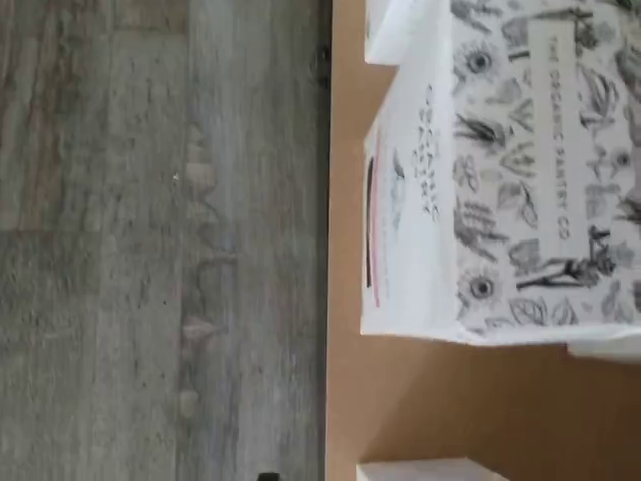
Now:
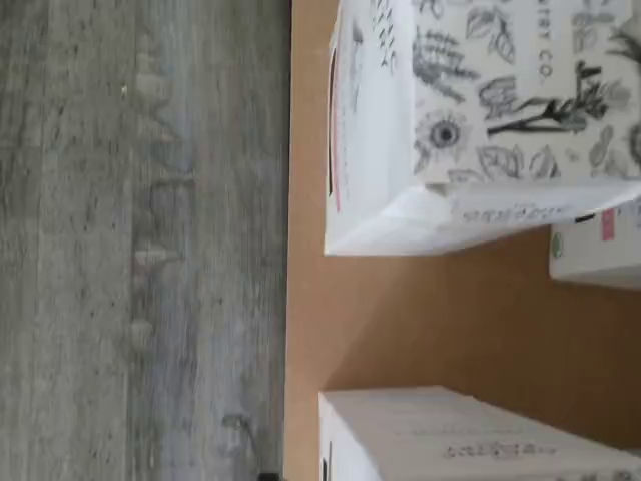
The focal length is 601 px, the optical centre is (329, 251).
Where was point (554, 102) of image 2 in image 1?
[571, 261]
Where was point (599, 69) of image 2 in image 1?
[608, 233]
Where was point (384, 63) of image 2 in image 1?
[426, 210]
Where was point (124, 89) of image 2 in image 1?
[176, 177]
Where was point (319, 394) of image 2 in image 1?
[357, 467]
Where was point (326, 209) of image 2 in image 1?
[362, 295]
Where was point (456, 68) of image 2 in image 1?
[489, 232]
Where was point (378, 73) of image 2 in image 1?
[420, 215]
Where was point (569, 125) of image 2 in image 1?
[583, 280]
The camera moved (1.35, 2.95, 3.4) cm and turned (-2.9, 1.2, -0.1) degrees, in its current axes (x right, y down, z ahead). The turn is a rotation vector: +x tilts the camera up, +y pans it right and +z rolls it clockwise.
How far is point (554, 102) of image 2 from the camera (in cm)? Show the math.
Match in image 1: (571, 261)
Lens distortion: small
With the camera's turn undone = (571, 261) rotated by (2.9, -1.2, 0.1) degrees = (557, 231)
Disparity in y = 231 - 102 = 129 px
Pixels from centre = 231 - 251 = -20 px
Depth = (focal length * move down - pixels from centre * move ahead) / disparity = (601 * 2.95 - (-20) * 3.4) / 129 = (1772.95 - (-68)) / 129 = 1840.95 / 129 = 14.3 cm
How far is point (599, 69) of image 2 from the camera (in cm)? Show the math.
Match in image 1: (608, 233)
Lens distortion: small
With the camera's turn undone = (608, 233) rotated by (2.9, -1.2, 0.1) degrees = (594, 203)
Disparity in y = 203 - 69 = 134 px
Pixels from centre = 203 - 251 = -48 px
Depth = (focal length * move down - pixels from centre * move ahead) / disparity = (601 * 2.95 - (-48) * 3.4) / 134 = (1772.95 - (-163.2)) / 134 = 1936.15 / 134 = 14.4 cm
